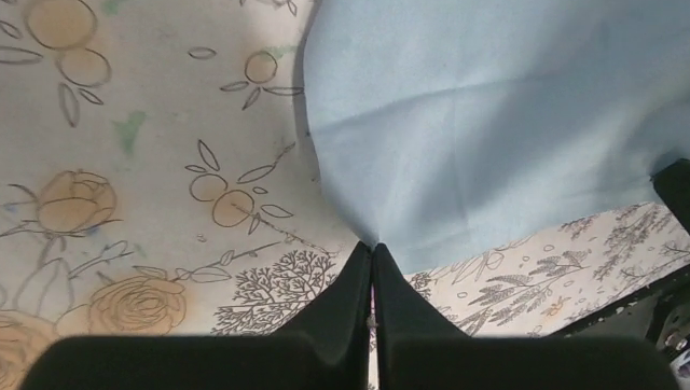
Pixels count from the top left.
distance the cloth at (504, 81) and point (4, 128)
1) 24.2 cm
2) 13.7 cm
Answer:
2
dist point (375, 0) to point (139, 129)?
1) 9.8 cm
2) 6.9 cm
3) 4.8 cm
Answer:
2
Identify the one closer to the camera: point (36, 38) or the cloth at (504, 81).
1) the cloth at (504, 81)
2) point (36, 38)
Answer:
2
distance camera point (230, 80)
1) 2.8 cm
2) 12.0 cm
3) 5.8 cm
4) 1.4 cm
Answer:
2
